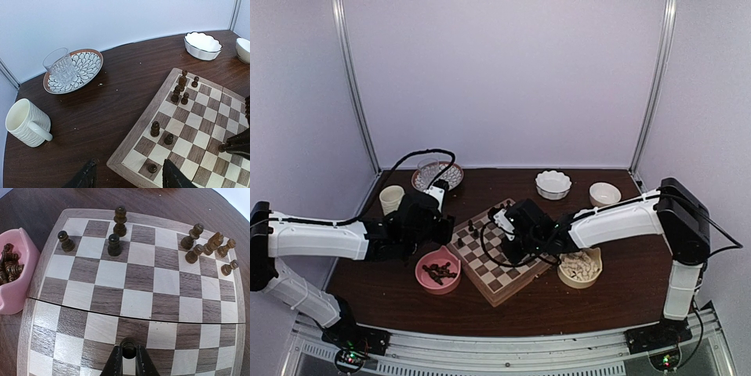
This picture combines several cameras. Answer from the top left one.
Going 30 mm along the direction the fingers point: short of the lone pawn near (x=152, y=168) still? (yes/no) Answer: Yes.
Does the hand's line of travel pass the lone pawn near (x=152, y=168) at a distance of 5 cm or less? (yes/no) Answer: No.
